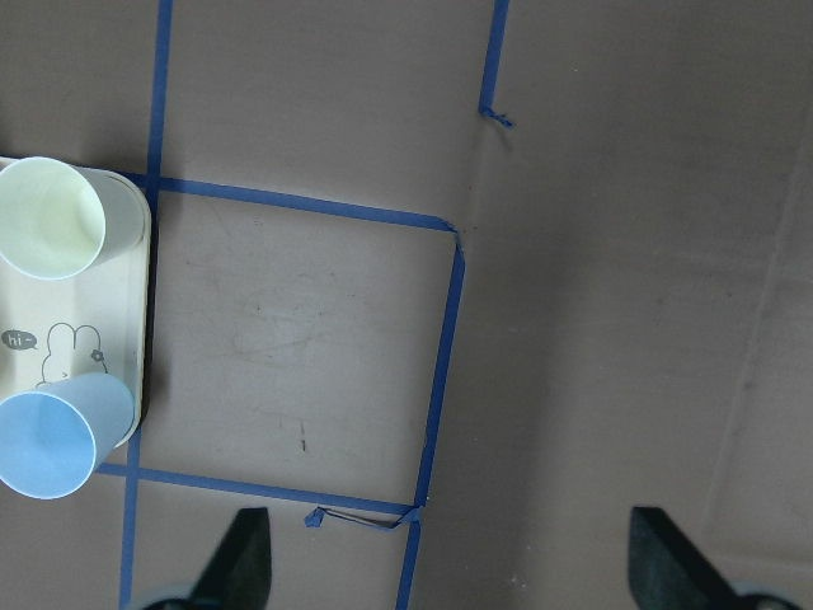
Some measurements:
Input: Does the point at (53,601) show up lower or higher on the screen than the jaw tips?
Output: lower
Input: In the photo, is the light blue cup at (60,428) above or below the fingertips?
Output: above
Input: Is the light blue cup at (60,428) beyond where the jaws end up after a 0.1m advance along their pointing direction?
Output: yep
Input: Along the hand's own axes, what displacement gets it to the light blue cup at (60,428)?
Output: 28.7cm to the left, 7.0cm down and 28.9cm forward
